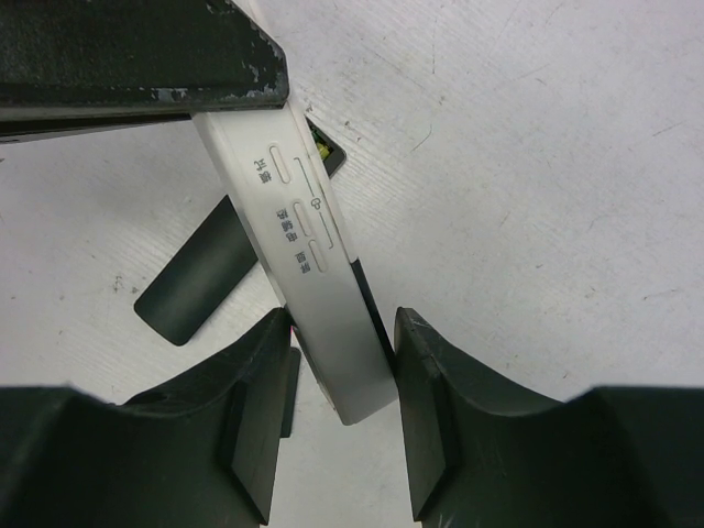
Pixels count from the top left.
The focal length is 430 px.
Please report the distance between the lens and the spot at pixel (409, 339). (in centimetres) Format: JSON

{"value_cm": 11.3}

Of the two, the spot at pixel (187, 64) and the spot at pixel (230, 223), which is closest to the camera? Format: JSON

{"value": "spot at pixel (187, 64)"}

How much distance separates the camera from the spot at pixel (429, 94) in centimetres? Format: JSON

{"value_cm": 25.1}

